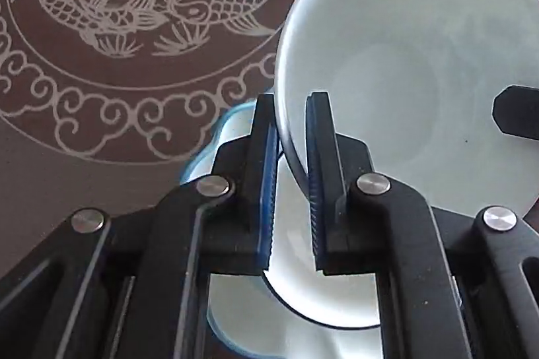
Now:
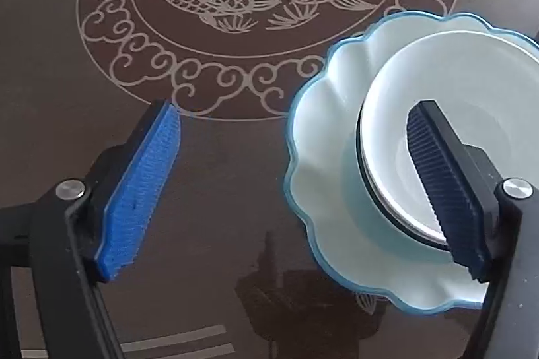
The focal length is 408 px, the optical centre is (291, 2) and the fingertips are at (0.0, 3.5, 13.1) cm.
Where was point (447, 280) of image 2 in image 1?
[335, 341]
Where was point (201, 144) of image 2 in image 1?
[86, 192]
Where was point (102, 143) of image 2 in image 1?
out of view
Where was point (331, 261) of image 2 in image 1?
[224, 329]
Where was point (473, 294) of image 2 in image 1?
[359, 354]
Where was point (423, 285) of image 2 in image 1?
[313, 347]
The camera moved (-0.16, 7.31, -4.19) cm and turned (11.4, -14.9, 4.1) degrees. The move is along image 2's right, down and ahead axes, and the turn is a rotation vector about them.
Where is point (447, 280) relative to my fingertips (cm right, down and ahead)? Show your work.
Match in image 1: (335, 341)
Lens distortion: too large to triangulate
Depth by eye ≈ 14.9 cm
Right of the camera ≈ 7.3 cm
Down from the camera ≈ 13.1 cm
From the fingertips = (right, down, depth) − fingertips = (7.3, 13.1, 14.9) − (0.0, 3.5, 13.1) = (7.3, 9.6, 1.8) cm
Is that point where the fingertips would close? no
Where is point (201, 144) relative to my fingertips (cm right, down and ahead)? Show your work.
Match in image 1: (86, 192)
Lens distortion: too large to triangulate
Depth by eye ≈ 25.2 cm
Right of the camera ≈ -5.9 cm
Down from the camera ≈ 9.3 cm
From the fingertips = (right, down, depth) − fingertips = (-5.9, 9.3, 25.2) − (0.0, 3.5, 13.1) = (-5.9, 5.8, 12.1) cm
Is that point where the fingertips would close? no
